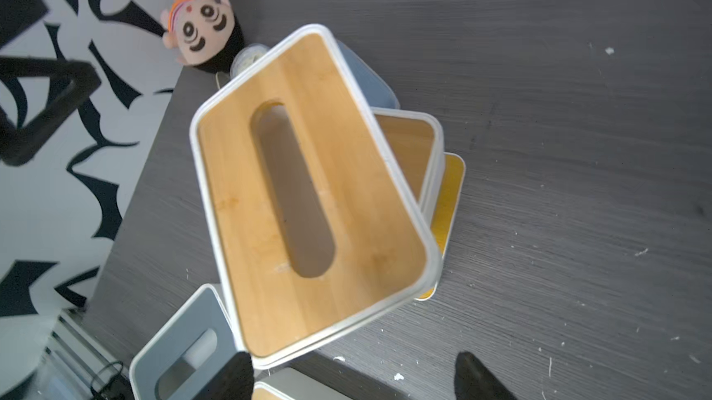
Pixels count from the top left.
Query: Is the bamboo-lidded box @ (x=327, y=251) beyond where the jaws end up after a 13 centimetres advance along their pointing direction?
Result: no
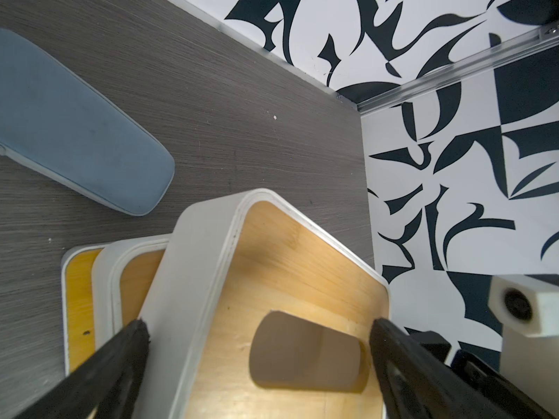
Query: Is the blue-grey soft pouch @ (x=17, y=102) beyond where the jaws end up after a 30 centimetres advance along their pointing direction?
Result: no
